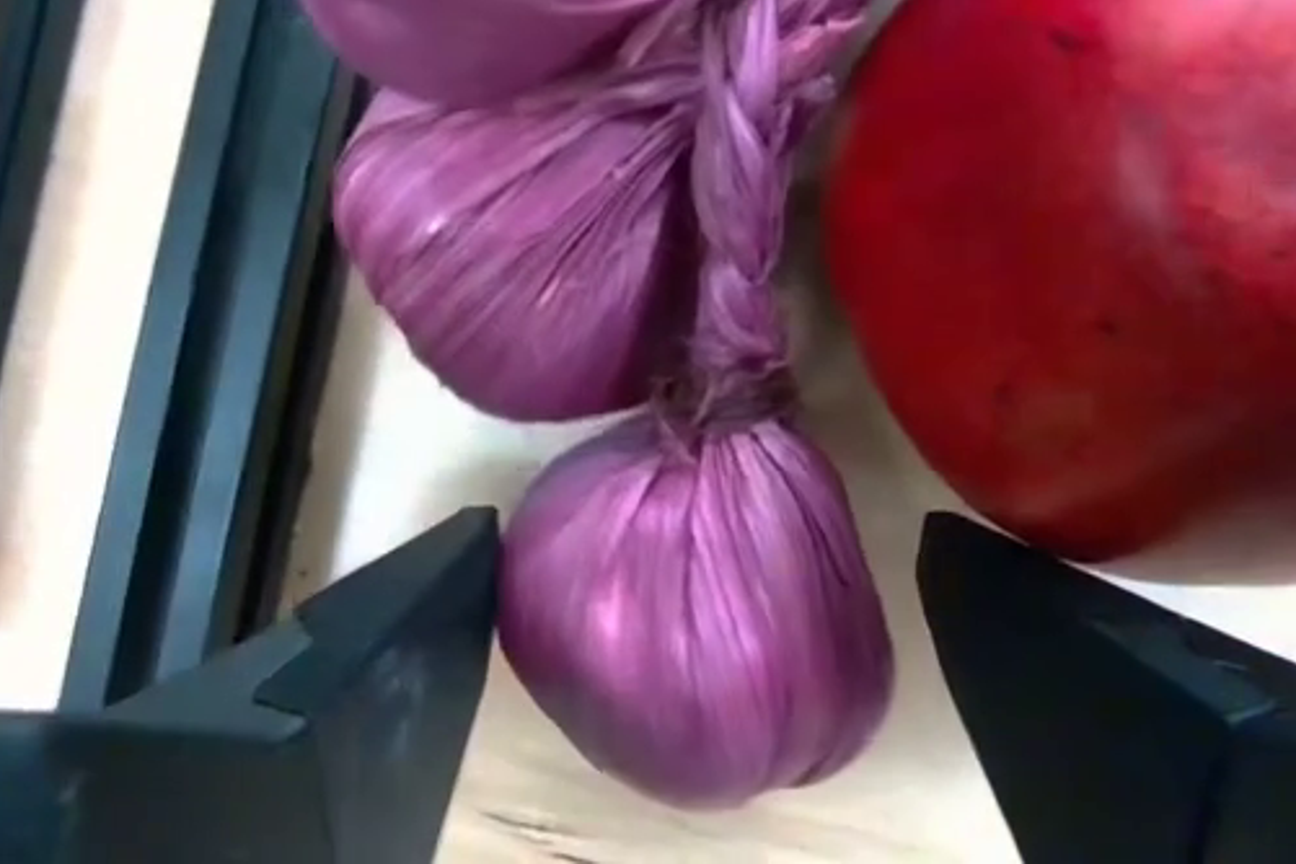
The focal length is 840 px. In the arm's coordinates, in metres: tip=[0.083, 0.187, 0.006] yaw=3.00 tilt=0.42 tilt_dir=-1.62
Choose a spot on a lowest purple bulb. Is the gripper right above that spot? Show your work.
Lowest purple bulb: pixel (697, 616)
Where the gripper would land: (726, 551)
Offset right in the image ≈ -0.004 m
Offset up in the image ≈ -0.005 m
Image right, in the arm's axes = (cos(yaw), sin(yaw)) = (cos(3.00), sin(3.00)) = (-0.990, 0.141)
Image up, in the arm's axes = (-sin(yaw), cos(yaw)) = (-0.141, -0.990)
Move = offset right × image right + offset up × image up = -0.004 × (-0.990, 0.141) + (-0.005) × (-0.141, -0.990) = (0.005, 0.004) m
Target = tip + move = (0.083, 0.187) + (0.005, 0.004) = (0.088, 0.191) m
Distance to move = √(0.005² + 0.004²) = 0.006 m
Lined up (within 0.02 m)? 0.006 < 0.02, so yes
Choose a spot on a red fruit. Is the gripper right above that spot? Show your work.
Red fruit: pixel (1162, 244)
Where the gripper would land: (726, 551)
Offset right in the image ≈ 0.031 m
Offset up in the image ≈ 0.029 m
Image right, in the arm's axes = (cos(yaw), sin(yaw)) = (cos(3.00), sin(3.00)) = (-0.990, 0.141)
Image up, in the arm's axes = (-sin(yaw), cos(yaw)) = (-0.141, -0.990)
Move = offset right × image right + offset up × image up = 0.031 × (-0.990, 0.141) + 0.029 × (-0.141, -0.990) = (-0.035, -0.024) m
Target = tip + move = (0.083, 0.187) + (-0.035, -0.024) = (0.048, 0.163) m
Distance to move = √((-0.035)² + (-0.024)²) = 0.042 m
Lined up (within 0.02 m)? 0.042 ≥ 0.02, so no
